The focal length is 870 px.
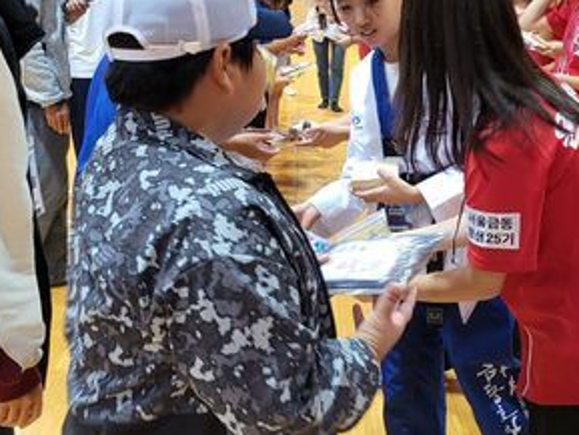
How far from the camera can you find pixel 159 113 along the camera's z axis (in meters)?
1.19

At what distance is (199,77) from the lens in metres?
1.17

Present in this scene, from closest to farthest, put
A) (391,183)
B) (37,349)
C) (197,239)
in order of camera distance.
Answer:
(197,239)
(37,349)
(391,183)

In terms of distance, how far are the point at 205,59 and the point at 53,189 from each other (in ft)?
10.8

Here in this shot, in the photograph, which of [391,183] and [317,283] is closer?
[317,283]

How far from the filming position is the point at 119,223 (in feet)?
3.65

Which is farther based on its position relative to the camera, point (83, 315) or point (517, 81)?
point (517, 81)

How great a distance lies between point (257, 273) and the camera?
3.45 ft

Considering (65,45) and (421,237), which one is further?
(65,45)

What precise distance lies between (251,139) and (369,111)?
0.35 meters

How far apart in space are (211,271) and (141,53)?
31 centimetres

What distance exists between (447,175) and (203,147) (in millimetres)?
1090

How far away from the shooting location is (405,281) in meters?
1.41

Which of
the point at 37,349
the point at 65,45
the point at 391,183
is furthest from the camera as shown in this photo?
the point at 65,45

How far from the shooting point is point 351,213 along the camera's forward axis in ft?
8.06

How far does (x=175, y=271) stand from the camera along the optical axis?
41.4 inches

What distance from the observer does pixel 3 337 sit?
157 centimetres

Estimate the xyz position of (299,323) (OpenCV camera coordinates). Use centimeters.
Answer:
(1, 13, 108)

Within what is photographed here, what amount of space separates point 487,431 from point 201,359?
4.76 ft

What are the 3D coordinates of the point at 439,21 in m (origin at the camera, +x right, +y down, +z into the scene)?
(0.30, -0.40, 1.73)

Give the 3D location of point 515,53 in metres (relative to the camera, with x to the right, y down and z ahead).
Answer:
(0.46, -0.33, 1.72)

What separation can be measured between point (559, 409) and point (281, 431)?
873mm

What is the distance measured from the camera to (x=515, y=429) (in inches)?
89.2
